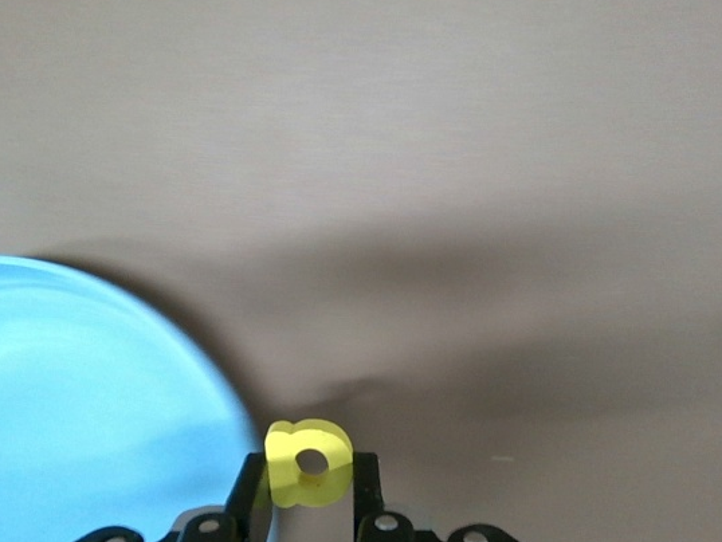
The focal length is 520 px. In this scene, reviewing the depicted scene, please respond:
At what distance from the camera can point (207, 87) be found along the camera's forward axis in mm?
196

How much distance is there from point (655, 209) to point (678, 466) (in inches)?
4.10

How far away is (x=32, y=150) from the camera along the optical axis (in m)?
0.201

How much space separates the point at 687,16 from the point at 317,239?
6.01 inches

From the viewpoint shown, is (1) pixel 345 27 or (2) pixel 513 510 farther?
(2) pixel 513 510

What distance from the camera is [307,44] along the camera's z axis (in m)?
0.192

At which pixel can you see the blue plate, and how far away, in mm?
(44,416), 211 mm

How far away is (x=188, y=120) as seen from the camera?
7.78 inches

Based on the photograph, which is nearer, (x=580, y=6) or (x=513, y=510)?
(x=580, y=6)

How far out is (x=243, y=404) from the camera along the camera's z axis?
21.2 cm

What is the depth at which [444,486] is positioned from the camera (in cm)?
21.5

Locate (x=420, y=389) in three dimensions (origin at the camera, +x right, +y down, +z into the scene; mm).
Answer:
(24, 48, 209)

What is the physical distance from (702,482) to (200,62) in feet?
0.846

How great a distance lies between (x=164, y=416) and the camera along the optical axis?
205 mm

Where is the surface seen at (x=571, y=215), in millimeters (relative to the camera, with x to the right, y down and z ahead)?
(79, -21, 198)

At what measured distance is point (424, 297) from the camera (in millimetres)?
204

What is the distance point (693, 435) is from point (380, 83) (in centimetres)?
18.4
